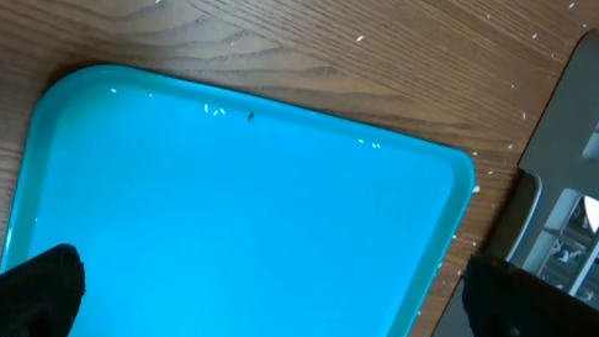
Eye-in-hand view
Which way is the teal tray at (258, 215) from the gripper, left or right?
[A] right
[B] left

[B]

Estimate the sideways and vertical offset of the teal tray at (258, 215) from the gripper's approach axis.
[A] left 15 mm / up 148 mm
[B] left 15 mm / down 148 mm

[B]

